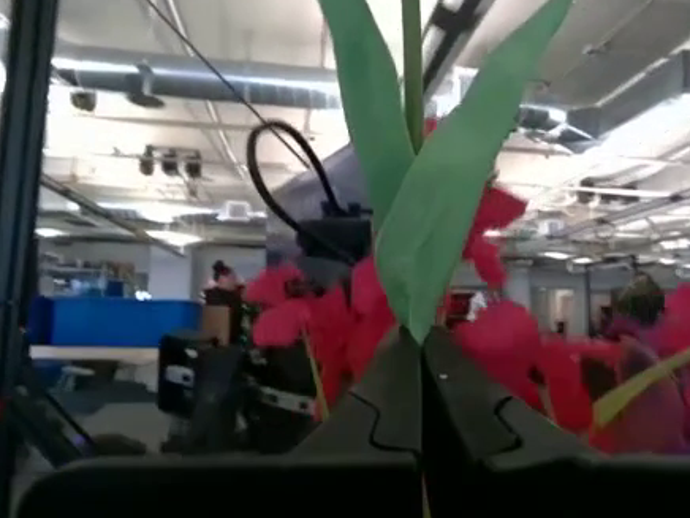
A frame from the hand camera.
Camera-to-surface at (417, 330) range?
0.11 metres
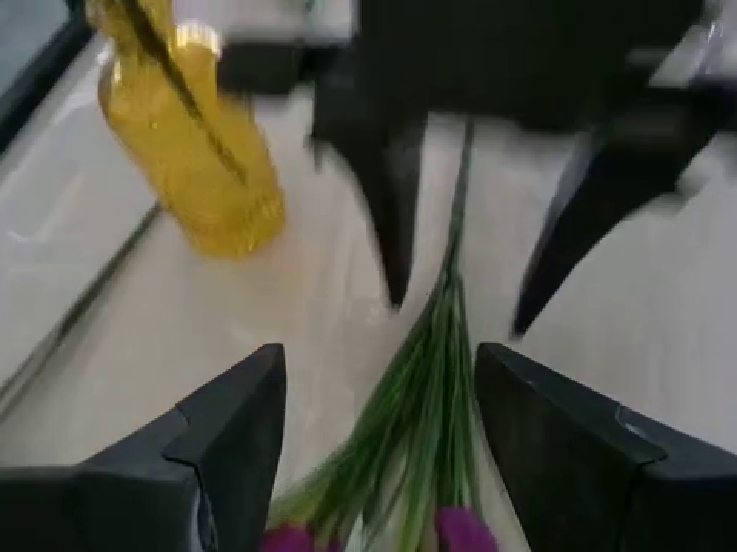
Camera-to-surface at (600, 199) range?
0.16 metres
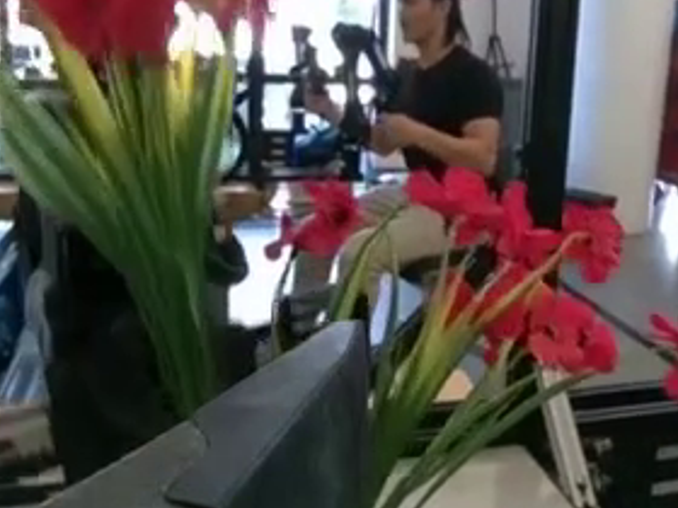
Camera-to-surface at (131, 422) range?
0.28 metres
